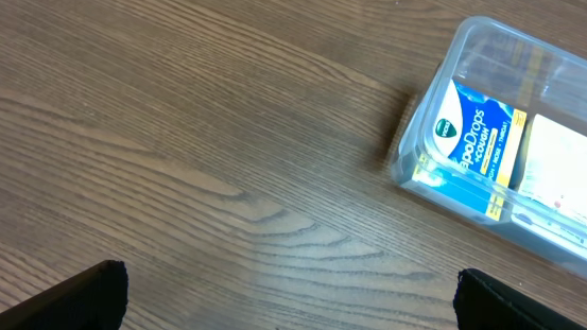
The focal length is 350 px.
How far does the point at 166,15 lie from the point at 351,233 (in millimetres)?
287

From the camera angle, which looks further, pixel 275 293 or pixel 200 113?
pixel 200 113

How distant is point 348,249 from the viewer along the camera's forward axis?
304mm

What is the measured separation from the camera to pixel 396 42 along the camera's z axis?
370 mm

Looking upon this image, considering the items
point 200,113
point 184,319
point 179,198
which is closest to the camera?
point 184,319

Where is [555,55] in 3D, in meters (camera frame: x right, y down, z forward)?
(0.203, -0.085, 0.265)

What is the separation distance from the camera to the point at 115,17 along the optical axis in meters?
0.344

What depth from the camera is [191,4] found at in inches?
14.07

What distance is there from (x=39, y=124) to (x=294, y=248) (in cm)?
25.5

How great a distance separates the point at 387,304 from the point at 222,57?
0.277 meters

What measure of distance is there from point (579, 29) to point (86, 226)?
563 mm

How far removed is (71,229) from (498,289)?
31.1 cm

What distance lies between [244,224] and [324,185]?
8.0 cm

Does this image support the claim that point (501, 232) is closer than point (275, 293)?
No

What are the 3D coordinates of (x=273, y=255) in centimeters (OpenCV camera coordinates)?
(-1.7, 7.7, 29.6)

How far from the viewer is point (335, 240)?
1.001 ft

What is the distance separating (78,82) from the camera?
0.320m

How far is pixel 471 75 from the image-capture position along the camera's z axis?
0.315 meters

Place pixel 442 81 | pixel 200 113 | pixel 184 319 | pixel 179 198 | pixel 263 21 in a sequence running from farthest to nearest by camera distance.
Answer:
1. pixel 263 21
2. pixel 200 113
3. pixel 179 198
4. pixel 184 319
5. pixel 442 81

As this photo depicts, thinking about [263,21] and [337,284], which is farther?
[263,21]

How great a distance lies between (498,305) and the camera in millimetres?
77

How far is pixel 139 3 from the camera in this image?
0.351 metres

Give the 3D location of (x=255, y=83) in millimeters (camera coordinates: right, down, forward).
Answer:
(-38, -81, 339)
